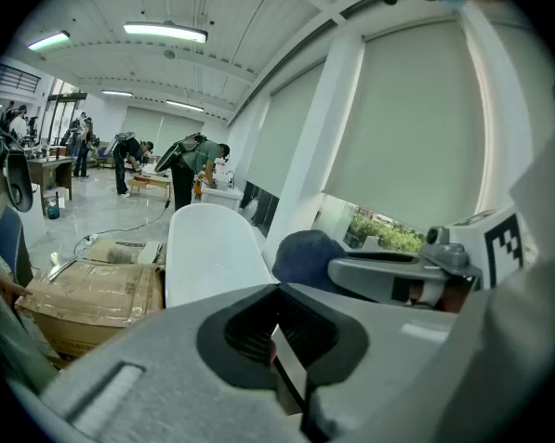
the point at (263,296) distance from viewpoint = 3 inches
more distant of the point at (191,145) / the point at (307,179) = The point at (191,145)
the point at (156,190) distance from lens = 115 inches
